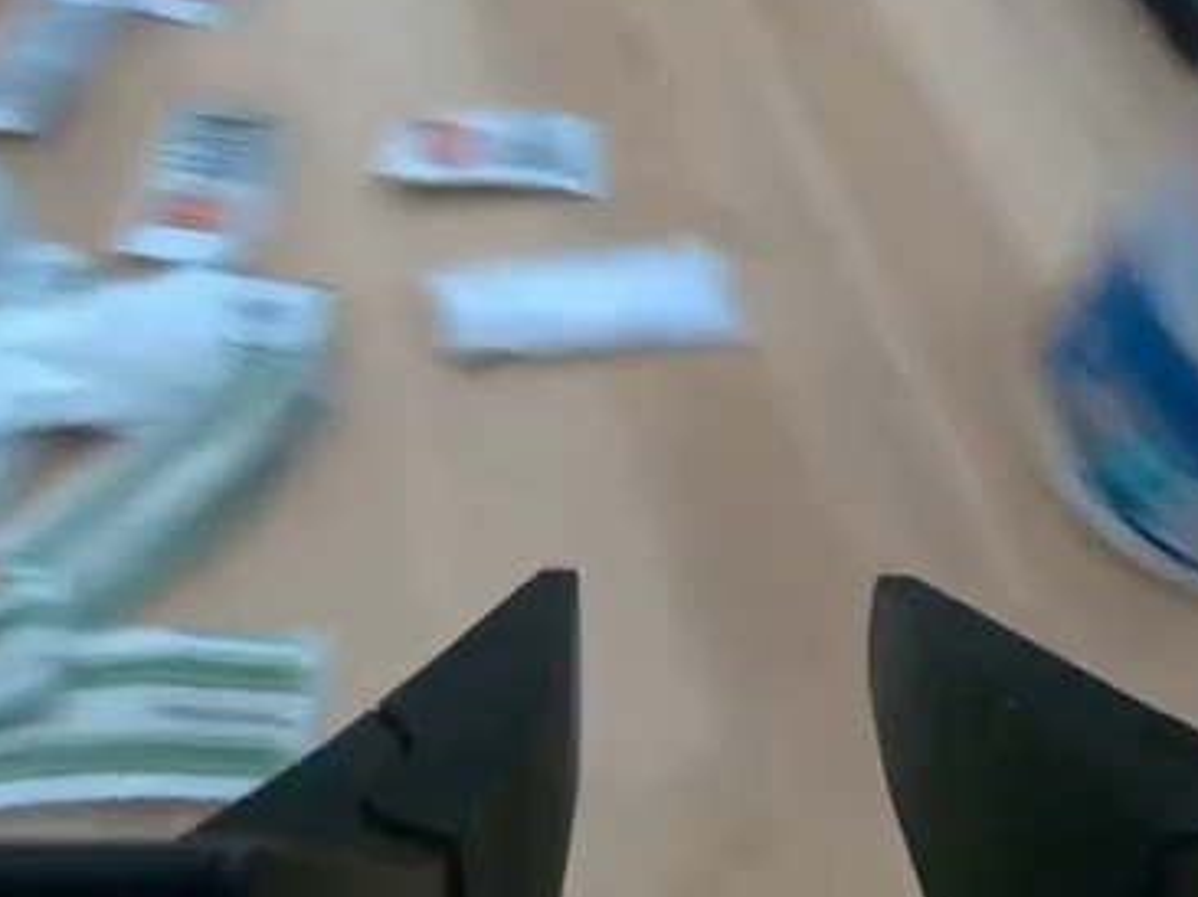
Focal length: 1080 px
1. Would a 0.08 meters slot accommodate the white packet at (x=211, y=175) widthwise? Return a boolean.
True
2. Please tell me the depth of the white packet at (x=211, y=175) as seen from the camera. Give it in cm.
31.5 centimeters
